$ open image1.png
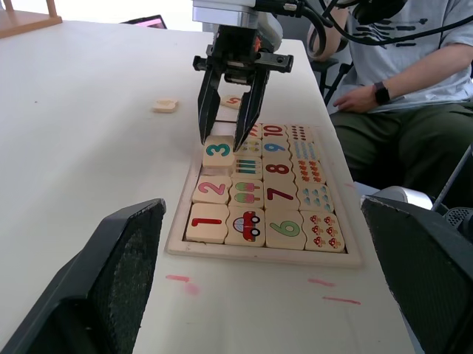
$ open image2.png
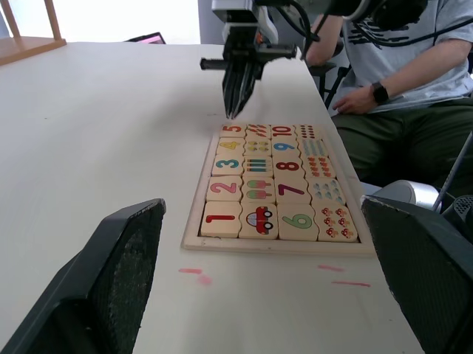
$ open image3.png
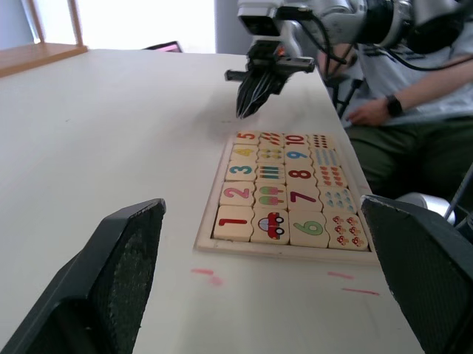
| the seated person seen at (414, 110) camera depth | 908 mm |
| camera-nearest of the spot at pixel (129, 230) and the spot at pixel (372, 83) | The spot at pixel (129, 230) |
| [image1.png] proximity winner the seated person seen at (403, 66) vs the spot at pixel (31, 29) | The spot at pixel (31, 29) |
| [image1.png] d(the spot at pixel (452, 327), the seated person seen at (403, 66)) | 1091 mm |
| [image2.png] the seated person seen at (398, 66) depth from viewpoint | 948 mm |
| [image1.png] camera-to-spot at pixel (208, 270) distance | 184 mm |
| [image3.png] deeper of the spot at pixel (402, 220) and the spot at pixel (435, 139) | The spot at pixel (435, 139) |
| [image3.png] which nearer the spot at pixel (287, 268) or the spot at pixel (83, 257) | The spot at pixel (83, 257) |
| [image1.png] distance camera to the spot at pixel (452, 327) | 61 mm |
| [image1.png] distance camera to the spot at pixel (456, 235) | 68 mm |
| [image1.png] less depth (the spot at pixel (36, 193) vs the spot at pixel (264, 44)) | The spot at pixel (36, 193) |
